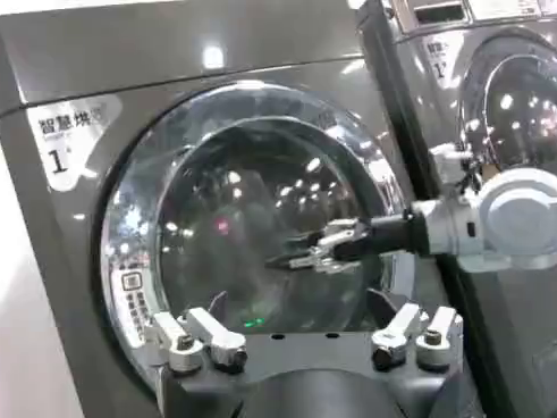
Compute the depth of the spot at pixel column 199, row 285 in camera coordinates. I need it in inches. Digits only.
23.2

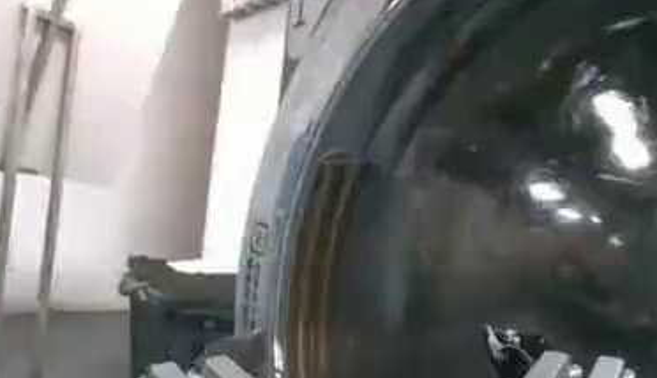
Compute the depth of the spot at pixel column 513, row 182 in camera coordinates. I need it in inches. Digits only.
9.9

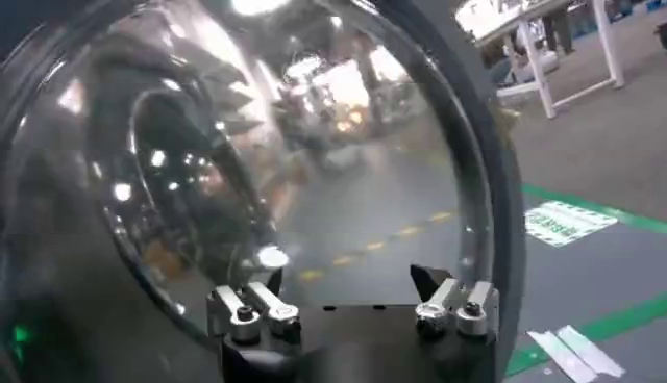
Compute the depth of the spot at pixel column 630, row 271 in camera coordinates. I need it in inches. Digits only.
34.1

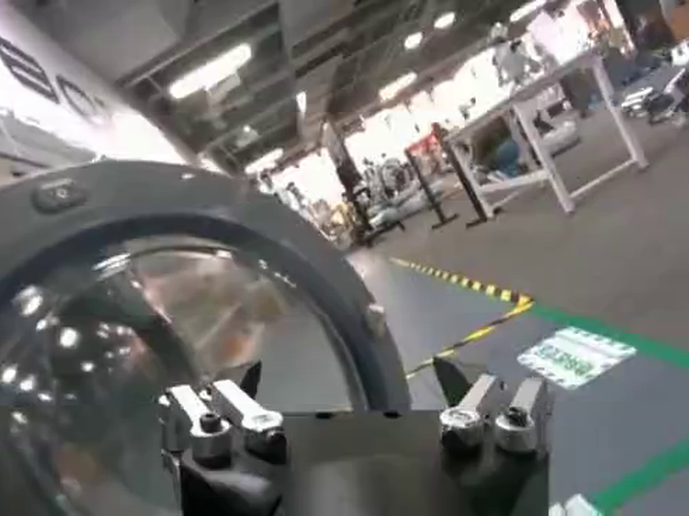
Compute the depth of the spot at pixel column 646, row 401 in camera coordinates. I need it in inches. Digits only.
41.4

